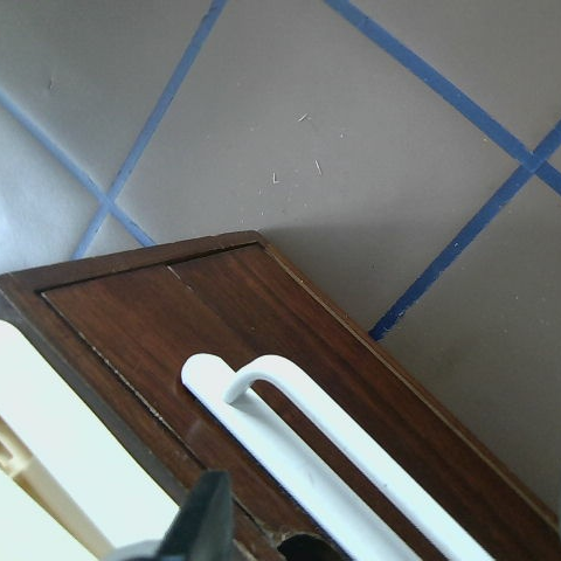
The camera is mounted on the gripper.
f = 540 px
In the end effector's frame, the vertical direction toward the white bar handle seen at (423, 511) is down.
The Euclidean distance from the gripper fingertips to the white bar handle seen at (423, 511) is 2.6 in.
